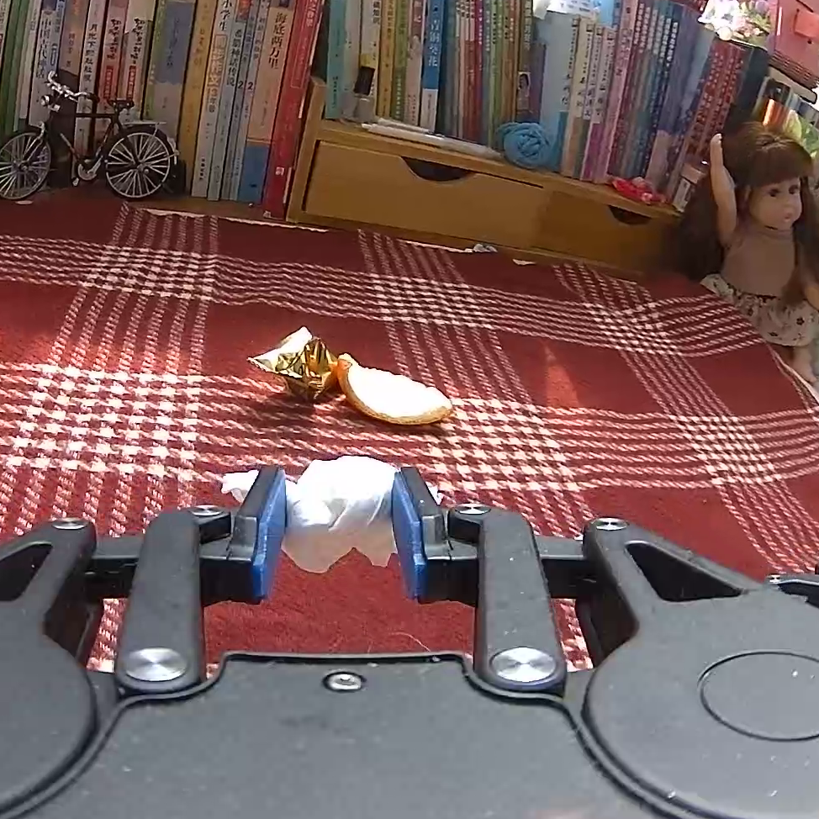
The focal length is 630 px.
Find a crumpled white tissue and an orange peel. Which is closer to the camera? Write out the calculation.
Crumpled white tissue: pixel (338, 512), depth: about 13.9 cm
Orange peel: pixel (393, 397), depth: about 34.1 cm
Comparison: 13.9 < 34.1
Closer to the camera: crumpled white tissue
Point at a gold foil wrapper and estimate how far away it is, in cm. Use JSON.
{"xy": [298, 363], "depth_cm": 33.1}
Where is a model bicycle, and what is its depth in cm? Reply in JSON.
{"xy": [82, 147], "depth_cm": 51.7}
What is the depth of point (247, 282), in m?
0.442
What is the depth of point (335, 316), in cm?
42.8
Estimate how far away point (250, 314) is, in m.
0.398
